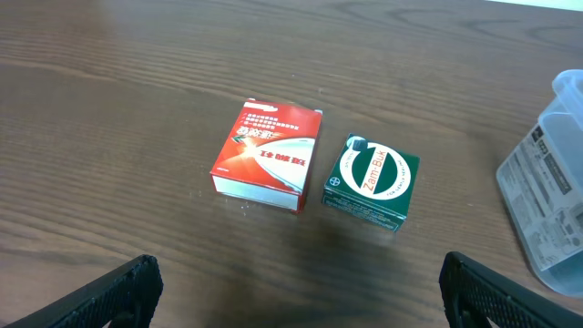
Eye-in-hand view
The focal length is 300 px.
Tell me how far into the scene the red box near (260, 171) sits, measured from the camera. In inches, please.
8.8 inches.
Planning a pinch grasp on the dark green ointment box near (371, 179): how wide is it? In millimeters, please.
61 millimeters.
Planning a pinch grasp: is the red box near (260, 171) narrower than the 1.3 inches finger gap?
No.
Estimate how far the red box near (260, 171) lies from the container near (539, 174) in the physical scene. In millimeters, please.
197 millimeters.
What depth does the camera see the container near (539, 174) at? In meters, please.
0.203 meters.
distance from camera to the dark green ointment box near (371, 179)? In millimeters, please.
227 millimeters.
